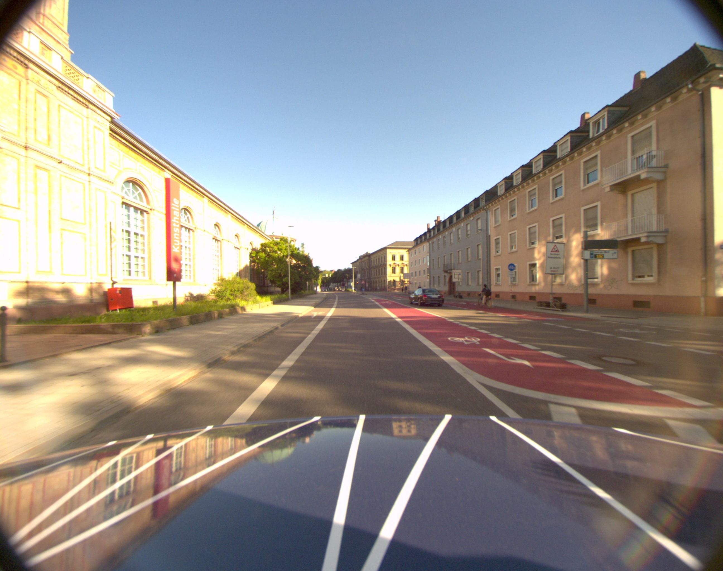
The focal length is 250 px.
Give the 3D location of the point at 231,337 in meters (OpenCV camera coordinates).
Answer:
(-4.30, 1.61, 8.30)

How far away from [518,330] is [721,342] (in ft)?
16.2

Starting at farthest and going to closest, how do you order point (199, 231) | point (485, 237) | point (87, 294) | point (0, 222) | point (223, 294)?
point (485, 237), point (199, 231), point (223, 294), point (87, 294), point (0, 222)

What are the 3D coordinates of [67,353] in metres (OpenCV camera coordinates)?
(-7.08, 1.56, 6.10)

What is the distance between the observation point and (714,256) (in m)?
11.8

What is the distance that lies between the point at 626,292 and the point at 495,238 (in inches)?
596

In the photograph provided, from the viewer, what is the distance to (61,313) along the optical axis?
9.68 m

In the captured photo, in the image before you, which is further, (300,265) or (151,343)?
(300,265)

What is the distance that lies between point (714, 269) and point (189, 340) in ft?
72.8

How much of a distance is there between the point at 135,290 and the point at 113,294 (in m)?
3.51

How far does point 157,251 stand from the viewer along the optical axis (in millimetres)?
16132

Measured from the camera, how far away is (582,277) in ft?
60.5

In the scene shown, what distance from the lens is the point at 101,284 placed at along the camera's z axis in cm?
1130

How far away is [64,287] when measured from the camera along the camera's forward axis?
10.0 meters

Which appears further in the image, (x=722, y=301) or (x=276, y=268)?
(x=276, y=268)

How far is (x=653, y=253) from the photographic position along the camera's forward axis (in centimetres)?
1405

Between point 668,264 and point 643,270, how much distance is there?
4.26 feet

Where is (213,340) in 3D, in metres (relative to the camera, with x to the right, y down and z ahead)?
(-4.66, 1.62, 7.90)

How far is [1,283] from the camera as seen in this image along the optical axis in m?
7.83

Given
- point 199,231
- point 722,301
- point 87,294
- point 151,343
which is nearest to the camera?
point 151,343

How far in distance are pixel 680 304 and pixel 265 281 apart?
138ft

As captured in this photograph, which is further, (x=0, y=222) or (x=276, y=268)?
(x=276, y=268)

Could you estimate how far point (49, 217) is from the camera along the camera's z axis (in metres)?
9.54
